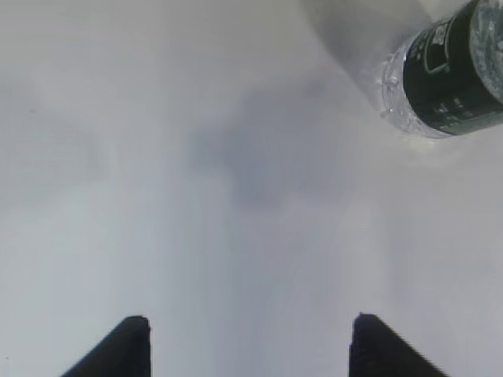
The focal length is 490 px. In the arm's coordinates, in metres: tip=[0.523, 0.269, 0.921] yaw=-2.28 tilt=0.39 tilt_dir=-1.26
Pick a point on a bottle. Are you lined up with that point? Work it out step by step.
Bottle: pixel (481, 69)
Spot straight below the gripper: (194, 273)
Gap right in the image ≈ 0.100 m
Gap up in the image ≈ 0.087 m
Image right, in the arm's axes = (cos(yaw), sin(yaw)) = (cos(-2.28), sin(-2.28)) = (-0.651, -0.759)
Image up, in the arm's axes = (-sin(yaw), cos(yaw)) = (0.759, -0.651)
Move = gap right * image right + gap up * image up = 0.100 * (-0.651, -0.759) + 0.087 * (0.759, -0.651) = (0.001, -0.133) m
Target = tip + move = (0.523, 0.269) + (0.001, -0.133) = (0.524, 0.136) m
Distance to move = sqrt(0.001^2 + (-0.133)^2) = 0.133 m
Lined up (within 0.02 m)? 0.133 >= 0.02, so no
